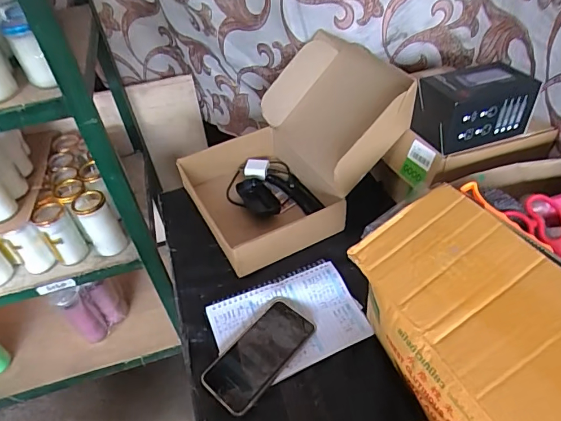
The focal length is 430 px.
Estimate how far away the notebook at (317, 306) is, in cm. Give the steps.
Edges: (219, 351), (346, 287)
Physical size across the line of sight: about 20.8 cm
Apparent size = sqrt((346 - 219)^2 + (351 - 287)^2) = 142 px
Depth = focal length * physical size / apparent size = 430 * 20.8 / 142 = 63.0 cm
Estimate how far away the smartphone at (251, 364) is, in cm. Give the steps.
Edges: (301, 312), (217, 401)
Physical size across the line of sight: about 16.8 cm
Apparent size = sqrt((301 - 217)^2 + (401 - 312)^2) = 122 px
Depth = focal length * physical size / apparent size = 430 * 16.8 / 122 = 59.2 cm
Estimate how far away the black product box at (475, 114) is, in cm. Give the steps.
Edges: (411, 122), (539, 92)
Physical size across the line of sight: about 19.4 cm
Apparent size = sqrt((539 - 411)^2 + (122 - 92)^2) = 131 px
Depth = focal length * physical size / apparent size = 430 * 19.4 / 131 = 63.7 cm
